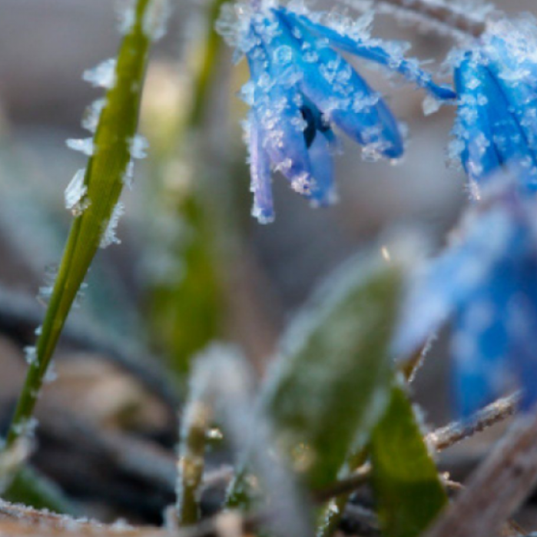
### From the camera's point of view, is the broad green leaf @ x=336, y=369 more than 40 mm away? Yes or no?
yes

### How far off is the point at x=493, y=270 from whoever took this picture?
76 mm

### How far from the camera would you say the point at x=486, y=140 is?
95 mm

